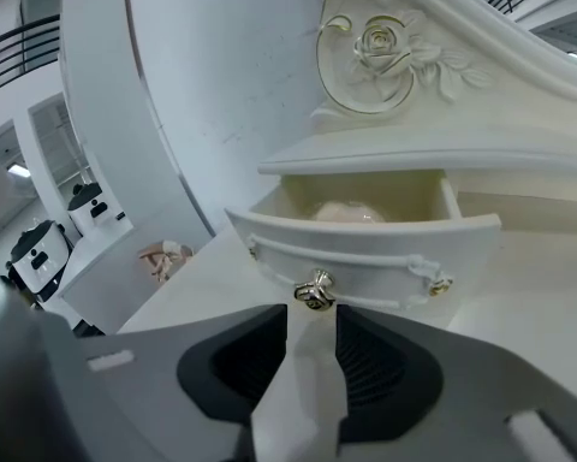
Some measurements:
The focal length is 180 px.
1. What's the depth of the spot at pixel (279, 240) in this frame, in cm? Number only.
11.3
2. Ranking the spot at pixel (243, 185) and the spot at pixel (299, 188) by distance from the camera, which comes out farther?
spot at pixel (243, 185)
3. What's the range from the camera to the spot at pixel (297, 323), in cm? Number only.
13.4
